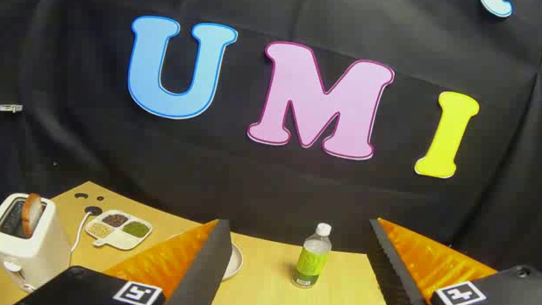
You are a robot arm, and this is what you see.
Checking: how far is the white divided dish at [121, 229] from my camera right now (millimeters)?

693 mm

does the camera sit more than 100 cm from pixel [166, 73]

No

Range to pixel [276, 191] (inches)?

32.7 in

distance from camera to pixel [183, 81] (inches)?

30.2 in

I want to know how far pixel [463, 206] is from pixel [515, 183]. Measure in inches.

8.2 in

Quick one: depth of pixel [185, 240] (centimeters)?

13.1 cm

